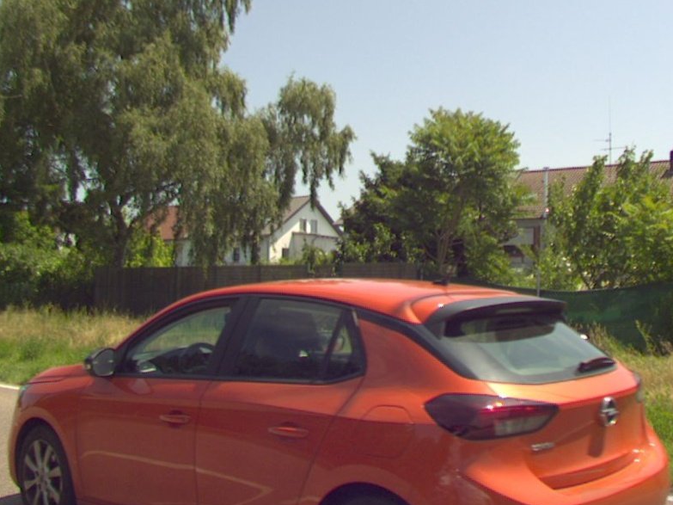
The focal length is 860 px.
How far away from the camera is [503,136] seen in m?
21.0

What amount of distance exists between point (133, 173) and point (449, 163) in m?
9.83

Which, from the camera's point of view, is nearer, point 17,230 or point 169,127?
point 169,127

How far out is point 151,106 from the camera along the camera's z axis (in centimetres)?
2799

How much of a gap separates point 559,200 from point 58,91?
1784 cm

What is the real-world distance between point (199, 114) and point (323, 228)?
4973 cm

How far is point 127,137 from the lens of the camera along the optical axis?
2941cm

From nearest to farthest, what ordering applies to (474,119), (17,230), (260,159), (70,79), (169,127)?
(474,119), (169,127), (260,159), (70,79), (17,230)

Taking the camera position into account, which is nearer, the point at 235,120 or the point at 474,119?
the point at 474,119

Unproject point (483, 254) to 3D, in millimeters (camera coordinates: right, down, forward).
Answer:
(3676, 31, 21249)

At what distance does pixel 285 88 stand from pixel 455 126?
12.1 meters

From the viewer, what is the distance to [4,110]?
91.3ft

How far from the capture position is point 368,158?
87.2 ft

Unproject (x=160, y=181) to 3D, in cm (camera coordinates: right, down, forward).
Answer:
(-546, -215, 2687)

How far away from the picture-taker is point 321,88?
32201mm

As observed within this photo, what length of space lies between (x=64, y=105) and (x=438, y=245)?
16613 mm

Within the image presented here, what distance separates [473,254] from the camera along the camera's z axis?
2266 centimetres

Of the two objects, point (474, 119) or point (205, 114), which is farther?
point (205, 114)

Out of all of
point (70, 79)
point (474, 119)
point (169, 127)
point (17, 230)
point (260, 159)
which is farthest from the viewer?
point (17, 230)

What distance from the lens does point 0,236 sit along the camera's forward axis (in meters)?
40.2

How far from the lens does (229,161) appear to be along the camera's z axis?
28.3 m

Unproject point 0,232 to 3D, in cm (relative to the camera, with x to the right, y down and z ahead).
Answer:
(-1552, -88, 4004)

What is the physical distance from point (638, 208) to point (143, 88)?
15311 mm
